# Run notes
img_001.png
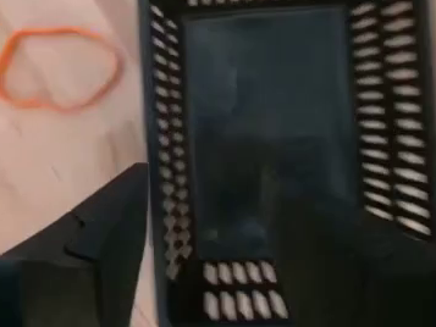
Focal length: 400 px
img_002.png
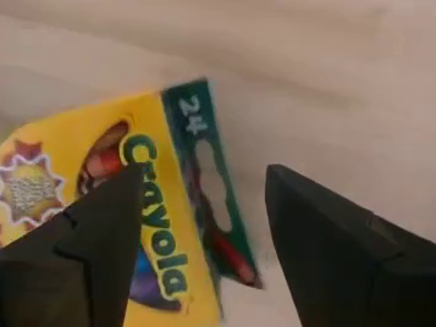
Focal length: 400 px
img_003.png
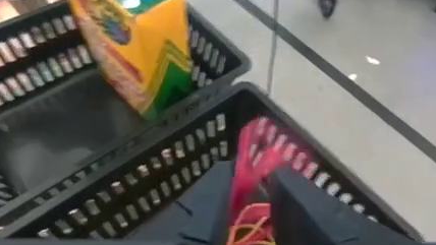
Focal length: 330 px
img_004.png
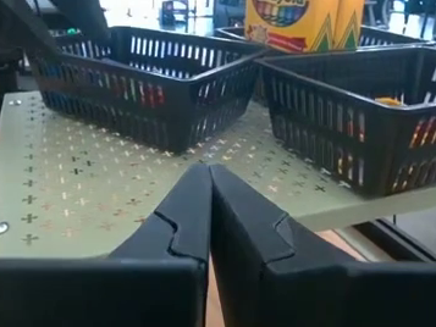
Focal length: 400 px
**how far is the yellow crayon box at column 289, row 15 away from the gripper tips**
Approximately 23.5 centimeters.

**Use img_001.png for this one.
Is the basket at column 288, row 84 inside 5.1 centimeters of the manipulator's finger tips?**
No.

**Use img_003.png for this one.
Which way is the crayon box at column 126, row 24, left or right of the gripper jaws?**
Left.

